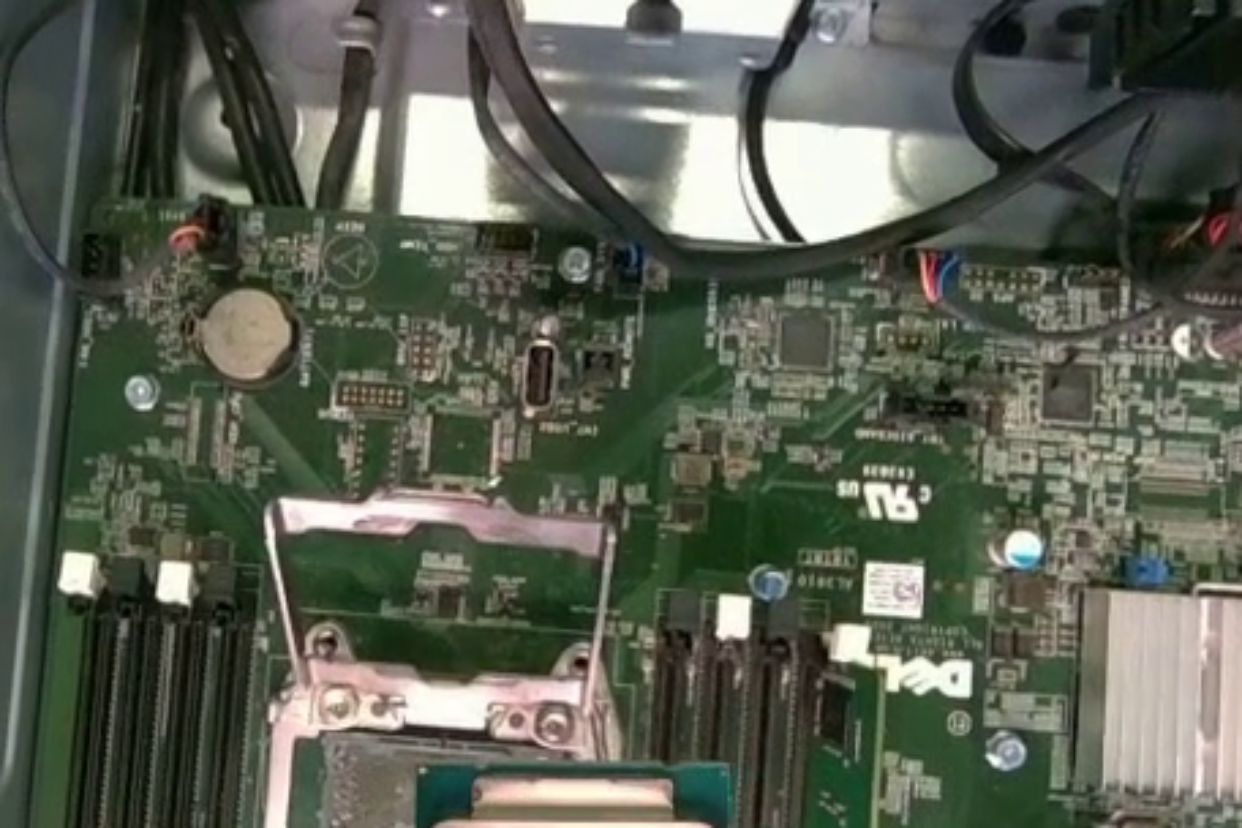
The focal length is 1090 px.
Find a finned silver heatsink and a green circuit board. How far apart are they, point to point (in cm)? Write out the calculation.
Finned silver heatsink: at (1202, 687), depth ≈ 22.2 cm
Green circuit board: at (821, 445), depth ≈ 23.7 cm
Offset in the image plane ≈ 9.1 cm
Depth offset = 23.7 - 22.2 = 1.5 cm
Total distance = √(offset in the image plane² + depth offset²) = √(9.1² + 1.5²) = 9.2 cm
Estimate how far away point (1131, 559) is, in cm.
23.0
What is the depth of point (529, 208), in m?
0.255
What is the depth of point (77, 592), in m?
0.223
